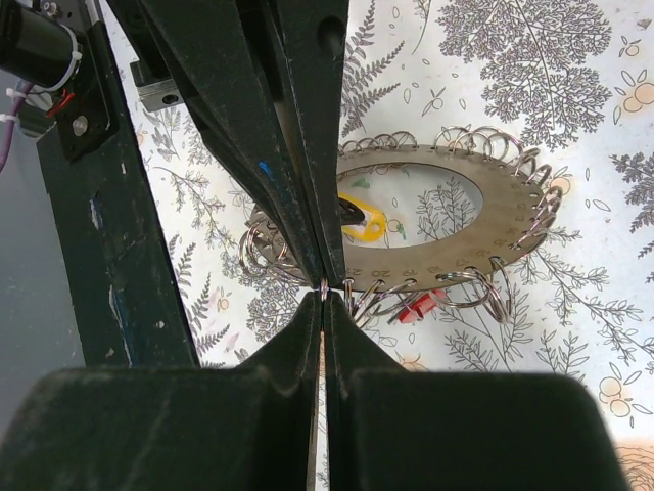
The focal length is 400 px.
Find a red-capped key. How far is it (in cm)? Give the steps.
Position in the image: (425, 304)
Endpoints: (400, 321), (445, 291)
Span in the image = sqrt((445 - 400)**2 + (321 - 291)**2) = 54 px
Actual span ~ 3.2 cm
Depth = focal length * actual span / span in the image = 400 * 3.2 / 54 = 23.7 cm
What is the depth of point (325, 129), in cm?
11.4
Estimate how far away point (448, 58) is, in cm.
24.7
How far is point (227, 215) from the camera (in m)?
0.31
